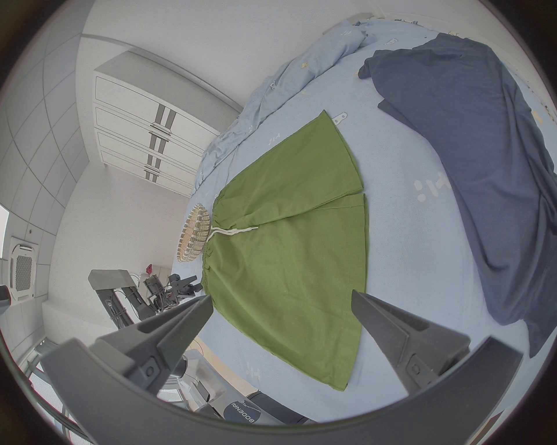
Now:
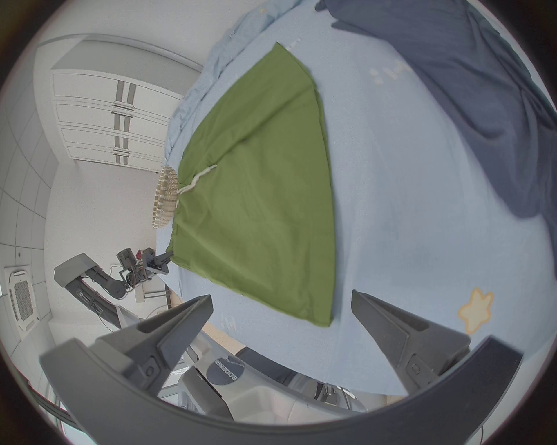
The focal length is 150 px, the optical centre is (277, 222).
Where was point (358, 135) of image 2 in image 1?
[394, 251]
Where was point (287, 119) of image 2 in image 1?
[334, 216]
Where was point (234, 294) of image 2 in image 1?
[262, 351]
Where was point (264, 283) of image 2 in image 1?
[296, 351]
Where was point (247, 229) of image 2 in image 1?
[285, 303]
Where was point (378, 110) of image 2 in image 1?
[414, 230]
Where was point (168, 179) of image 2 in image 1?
[201, 220]
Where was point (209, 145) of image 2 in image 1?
[252, 208]
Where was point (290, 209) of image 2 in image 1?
[328, 301]
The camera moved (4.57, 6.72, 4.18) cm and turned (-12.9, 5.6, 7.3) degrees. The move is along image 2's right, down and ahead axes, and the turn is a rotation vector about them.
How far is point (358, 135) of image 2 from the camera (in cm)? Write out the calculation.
In image 1: (394, 251)
Lens distortion: too large to triangulate
Estimated depth ≈ 12.2 cm
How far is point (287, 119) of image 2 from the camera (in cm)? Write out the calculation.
In image 1: (334, 216)
Lens distortion: too large to triangulate
Estimated depth ≈ 17.2 cm
